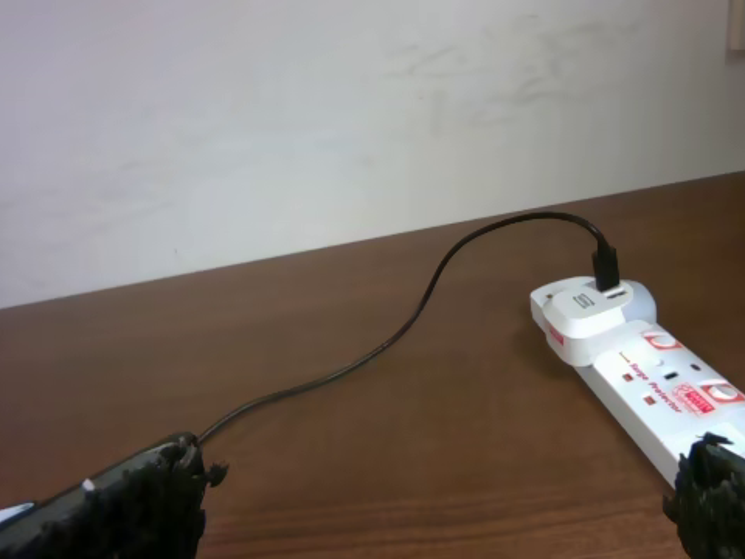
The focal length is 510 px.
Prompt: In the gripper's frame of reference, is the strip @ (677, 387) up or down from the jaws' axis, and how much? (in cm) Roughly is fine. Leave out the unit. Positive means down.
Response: +11

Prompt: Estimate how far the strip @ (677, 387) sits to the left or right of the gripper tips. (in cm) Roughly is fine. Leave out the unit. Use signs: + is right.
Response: +13

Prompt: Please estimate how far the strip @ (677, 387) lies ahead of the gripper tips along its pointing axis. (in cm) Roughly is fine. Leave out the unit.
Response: 17

